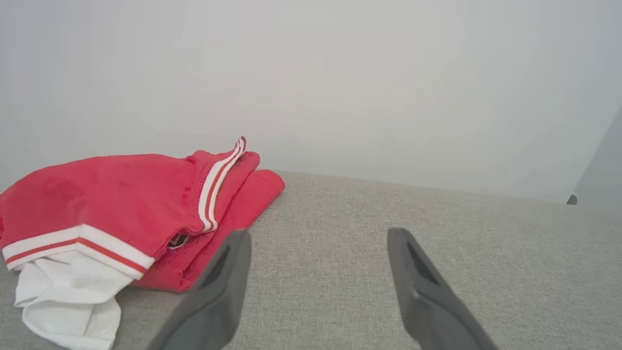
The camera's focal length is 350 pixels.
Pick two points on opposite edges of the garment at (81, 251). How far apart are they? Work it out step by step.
Physical span ≈ 19.7 cm
Edges: (16, 306), (202, 150)
Span in the image = √((202 - 16)² + (306 - 150)²) = 243 px
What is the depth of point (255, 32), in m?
0.592
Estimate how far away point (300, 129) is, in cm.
67.6
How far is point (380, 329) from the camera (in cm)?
24.6
